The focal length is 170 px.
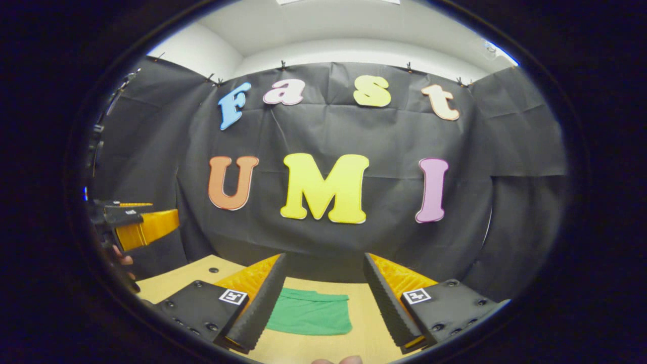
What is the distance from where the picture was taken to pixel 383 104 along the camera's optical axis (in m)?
0.683

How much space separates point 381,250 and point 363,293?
24.0 centimetres

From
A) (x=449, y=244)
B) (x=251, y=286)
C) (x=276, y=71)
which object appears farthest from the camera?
(x=276, y=71)

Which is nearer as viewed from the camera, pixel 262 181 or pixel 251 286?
pixel 251 286

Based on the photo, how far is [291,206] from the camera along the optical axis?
0.665 meters

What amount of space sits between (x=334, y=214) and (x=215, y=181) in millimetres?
638

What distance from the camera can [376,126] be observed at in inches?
26.37

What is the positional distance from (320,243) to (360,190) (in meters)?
0.297

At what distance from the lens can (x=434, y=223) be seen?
22.79 inches

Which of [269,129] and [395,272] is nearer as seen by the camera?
[395,272]

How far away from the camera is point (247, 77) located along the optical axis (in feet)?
2.581

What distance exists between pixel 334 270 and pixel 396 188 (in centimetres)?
48.4

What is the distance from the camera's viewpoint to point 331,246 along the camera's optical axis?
627 mm

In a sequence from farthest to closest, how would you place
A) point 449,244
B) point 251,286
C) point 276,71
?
point 276,71 → point 449,244 → point 251,286

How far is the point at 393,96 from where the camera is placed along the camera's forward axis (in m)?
0.679

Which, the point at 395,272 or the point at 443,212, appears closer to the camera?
the point at 395,272

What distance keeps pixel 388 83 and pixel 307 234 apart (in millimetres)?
997

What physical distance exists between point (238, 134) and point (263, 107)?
8.35 inches

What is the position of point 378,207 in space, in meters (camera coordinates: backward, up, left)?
(-0.617, -0.097, -0.218)

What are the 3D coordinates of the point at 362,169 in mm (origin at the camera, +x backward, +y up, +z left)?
(-645, 76, -155)

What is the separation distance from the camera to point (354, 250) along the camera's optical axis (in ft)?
2.022

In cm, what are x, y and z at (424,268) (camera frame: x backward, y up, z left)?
(-58.3, -45.9, -49.6)

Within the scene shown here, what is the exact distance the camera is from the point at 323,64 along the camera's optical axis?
0.733m
